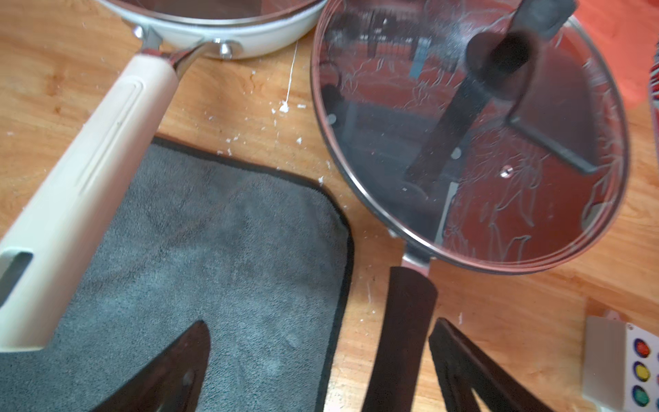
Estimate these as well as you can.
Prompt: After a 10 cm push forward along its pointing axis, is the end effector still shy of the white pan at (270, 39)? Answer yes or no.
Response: yes

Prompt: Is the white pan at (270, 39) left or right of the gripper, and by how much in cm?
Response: left 5.3

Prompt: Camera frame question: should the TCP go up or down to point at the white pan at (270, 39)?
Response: up

